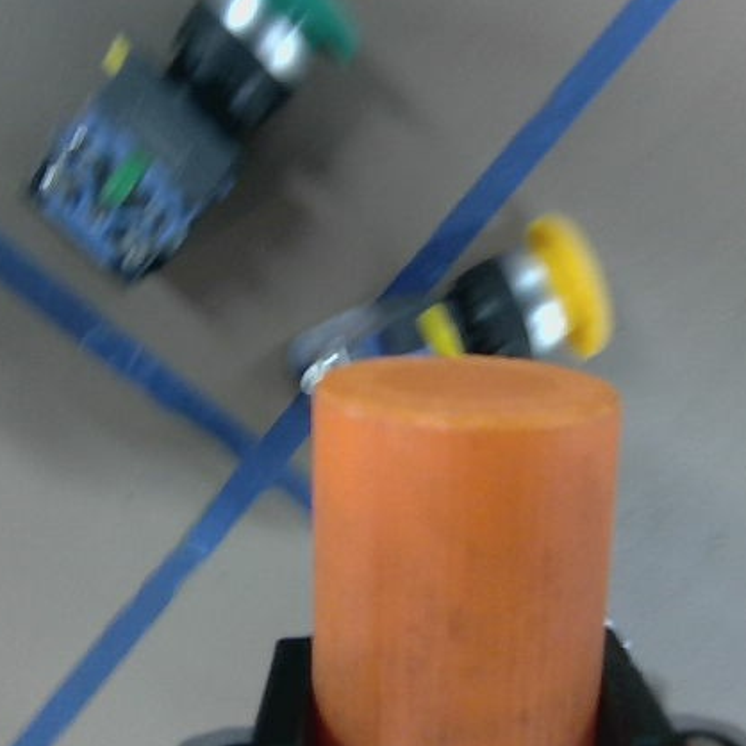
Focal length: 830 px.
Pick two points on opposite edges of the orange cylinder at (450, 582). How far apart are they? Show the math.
True size ≈ 4.4 cm
Endpoints: (317, 582), (608, 584)
Size in pixels = √((608 - 317)² + (584 - 582)²) = 291 px
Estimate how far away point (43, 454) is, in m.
0.23
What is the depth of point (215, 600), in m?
0.24
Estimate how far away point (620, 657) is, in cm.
14.1
